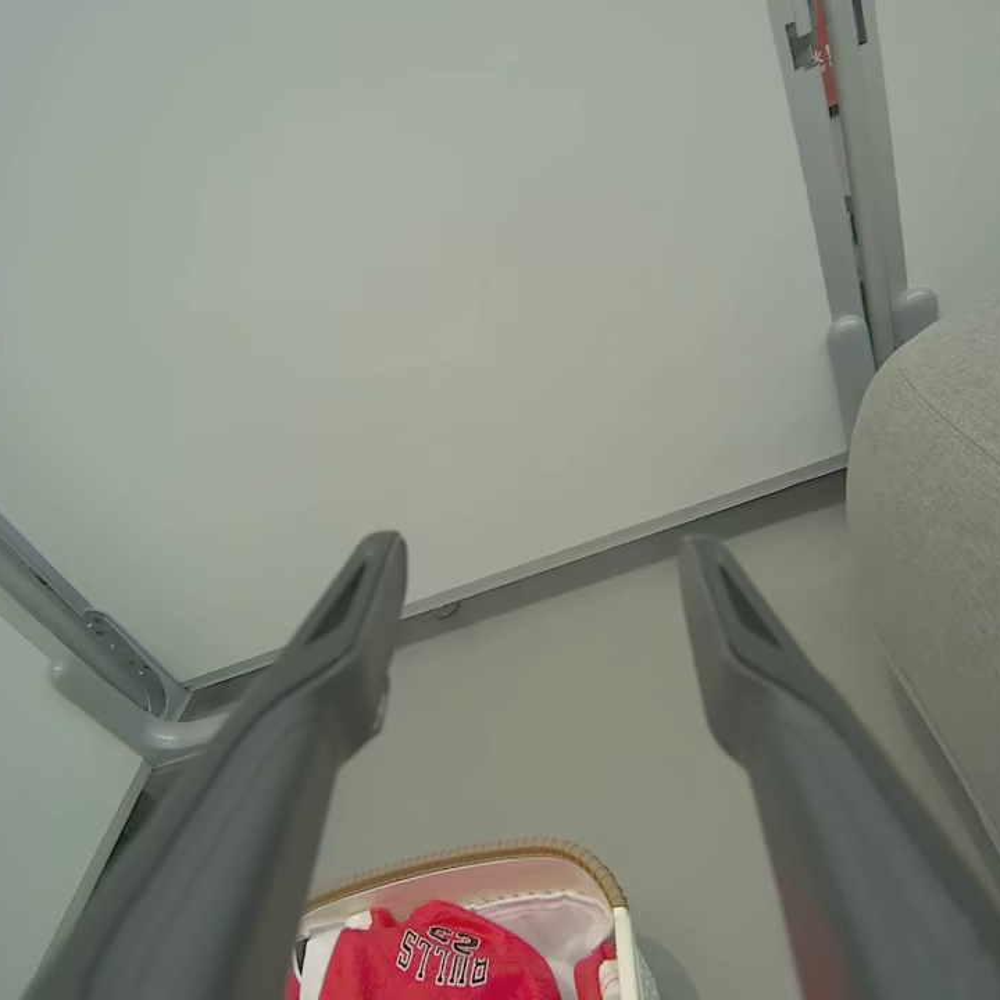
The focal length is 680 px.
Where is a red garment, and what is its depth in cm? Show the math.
Location: (446, 956)
Endpoints: (334, 950), (534, 950)
Size in pixels = 534 - 334 = 200 px
Actual size ≈ 13.9 cm
Distance from the camera = focal length * actual size / size in pixels = 680 * 13.9 / 200 = 47.3 cm
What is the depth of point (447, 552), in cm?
88.6
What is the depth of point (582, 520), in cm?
85.4
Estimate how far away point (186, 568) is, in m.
0.908
